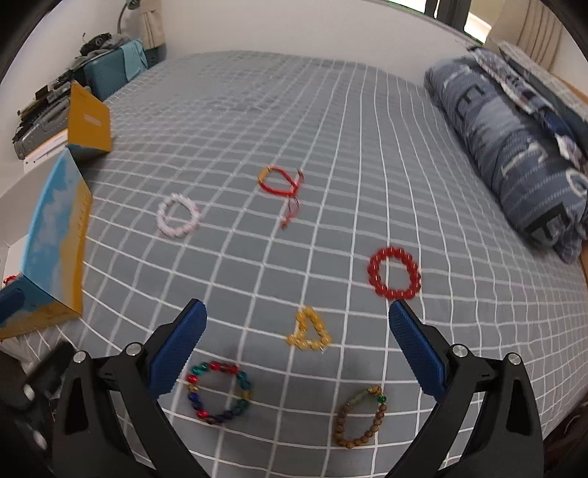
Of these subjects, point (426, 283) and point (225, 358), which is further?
point (426, 283)

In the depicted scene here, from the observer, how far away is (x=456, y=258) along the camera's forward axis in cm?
28.2

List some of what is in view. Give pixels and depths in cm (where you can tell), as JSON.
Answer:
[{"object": "open box", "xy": [55, 235]}, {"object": "grey checked bedspread", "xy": [257, 110], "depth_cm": 51.9}, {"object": "teal case", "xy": [107, 73]}, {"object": "red cord bracelet", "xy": [282, 182]}, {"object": "multicolour bead bracelet", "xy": [219, 392]}, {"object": "red bead bracelet", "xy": [393, 273]}]

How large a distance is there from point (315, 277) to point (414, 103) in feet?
2.731

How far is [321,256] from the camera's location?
267 mm

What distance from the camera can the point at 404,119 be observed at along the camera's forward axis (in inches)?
24.01

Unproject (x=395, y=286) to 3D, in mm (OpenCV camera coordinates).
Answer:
(117, 58, 255)

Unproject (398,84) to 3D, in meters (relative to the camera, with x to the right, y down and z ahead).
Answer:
(0.432, -0.682, 0.750)

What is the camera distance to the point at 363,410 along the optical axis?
16.8 centimetres

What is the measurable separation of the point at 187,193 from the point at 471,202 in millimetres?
558

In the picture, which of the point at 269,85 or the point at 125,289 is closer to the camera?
the point at 125,289

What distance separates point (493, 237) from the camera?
32.3 cm

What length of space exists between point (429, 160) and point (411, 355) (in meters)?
0.539

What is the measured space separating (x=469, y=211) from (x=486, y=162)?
0.243m

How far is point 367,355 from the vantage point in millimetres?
204

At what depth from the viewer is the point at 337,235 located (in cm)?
28.9

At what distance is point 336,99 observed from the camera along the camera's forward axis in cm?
62.3

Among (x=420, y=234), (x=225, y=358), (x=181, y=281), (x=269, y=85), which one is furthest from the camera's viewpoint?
(x=269, y=85)
